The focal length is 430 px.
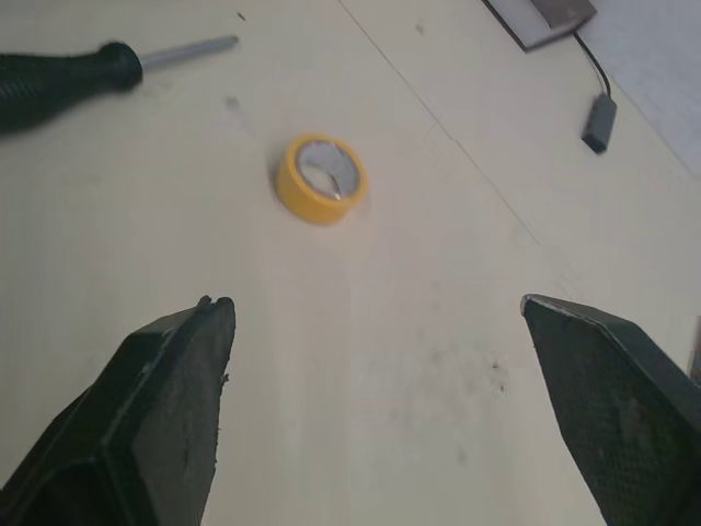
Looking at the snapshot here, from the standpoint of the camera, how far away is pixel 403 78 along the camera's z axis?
0.332 meters

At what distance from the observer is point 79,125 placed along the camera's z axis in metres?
0.188

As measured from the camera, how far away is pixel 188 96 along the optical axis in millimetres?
223

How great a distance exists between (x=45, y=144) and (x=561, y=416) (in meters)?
0.208

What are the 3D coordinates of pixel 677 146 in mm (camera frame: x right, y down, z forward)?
(426, -154, 557)

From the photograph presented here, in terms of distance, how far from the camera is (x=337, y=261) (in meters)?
0.225

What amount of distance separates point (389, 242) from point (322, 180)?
0.053m

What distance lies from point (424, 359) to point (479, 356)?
0.038 m

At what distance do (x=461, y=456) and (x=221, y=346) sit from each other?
0.525ft

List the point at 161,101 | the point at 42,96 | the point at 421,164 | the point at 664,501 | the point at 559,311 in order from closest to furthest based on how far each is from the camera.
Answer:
the point at 664,501
the point at 559,311
the point at 42,96
the point at 161,101
the point at 421,164

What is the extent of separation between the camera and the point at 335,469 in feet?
0.581

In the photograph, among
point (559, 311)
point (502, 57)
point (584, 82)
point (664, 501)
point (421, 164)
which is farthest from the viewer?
point (584, 82)

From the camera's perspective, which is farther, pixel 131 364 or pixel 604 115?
pixel 604 115

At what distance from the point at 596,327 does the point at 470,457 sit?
161 millimetres

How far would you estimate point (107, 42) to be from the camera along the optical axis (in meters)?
0.195

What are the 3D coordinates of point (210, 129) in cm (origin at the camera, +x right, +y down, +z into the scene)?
(-7.2, -6.9, 22.1)

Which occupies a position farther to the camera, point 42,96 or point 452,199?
point 452,199

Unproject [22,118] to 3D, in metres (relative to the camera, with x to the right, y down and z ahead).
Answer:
(-0.128, -0.056, 0.166)

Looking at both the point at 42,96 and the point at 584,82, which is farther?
the point at 584,82

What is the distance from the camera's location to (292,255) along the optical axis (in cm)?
21.3

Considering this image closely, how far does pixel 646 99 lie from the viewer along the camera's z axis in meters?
0.556

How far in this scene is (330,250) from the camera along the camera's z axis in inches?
8.88

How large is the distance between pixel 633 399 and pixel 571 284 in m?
0.284
